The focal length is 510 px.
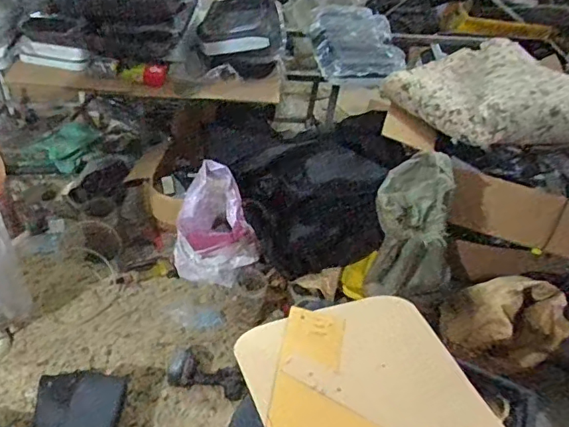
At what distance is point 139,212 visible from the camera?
210.2cm

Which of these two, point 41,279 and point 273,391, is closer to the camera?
point 273,391

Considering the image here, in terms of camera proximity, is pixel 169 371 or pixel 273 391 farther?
pixel 169 371

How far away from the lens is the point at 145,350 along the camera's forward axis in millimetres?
1710

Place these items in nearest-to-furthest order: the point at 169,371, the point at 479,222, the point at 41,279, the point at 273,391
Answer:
the point at 273,391 → the point at 169,371 → the point at 41,279 → the point at 479,222

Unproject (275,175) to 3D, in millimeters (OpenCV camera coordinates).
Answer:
(-43, -149, 2046)

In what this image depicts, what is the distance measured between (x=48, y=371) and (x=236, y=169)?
111.2 cm

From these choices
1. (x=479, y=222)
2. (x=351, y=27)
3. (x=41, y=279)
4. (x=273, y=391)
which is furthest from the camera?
(x=351, y=27)

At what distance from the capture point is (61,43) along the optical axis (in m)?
1.951

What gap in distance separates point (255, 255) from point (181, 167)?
540mm

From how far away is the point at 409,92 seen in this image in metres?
2.035

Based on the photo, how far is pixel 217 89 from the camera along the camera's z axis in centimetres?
209.8

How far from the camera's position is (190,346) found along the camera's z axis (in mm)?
1779

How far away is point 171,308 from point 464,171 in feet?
3.886

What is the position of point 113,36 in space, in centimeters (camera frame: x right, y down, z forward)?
(-65.6, -67.7, 191.8)

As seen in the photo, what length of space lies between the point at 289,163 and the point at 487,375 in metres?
1.008

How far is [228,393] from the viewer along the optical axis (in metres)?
1.723

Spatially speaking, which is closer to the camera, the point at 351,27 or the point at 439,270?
the point at 439,270

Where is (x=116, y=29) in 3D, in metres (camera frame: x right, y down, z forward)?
(-0.637, -0.696, 1.901)

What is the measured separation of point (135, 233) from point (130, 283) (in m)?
0.239

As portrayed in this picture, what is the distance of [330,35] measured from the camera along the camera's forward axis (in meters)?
2.253

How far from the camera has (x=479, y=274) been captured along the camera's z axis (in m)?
2.117

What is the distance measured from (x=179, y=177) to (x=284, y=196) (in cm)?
46.4
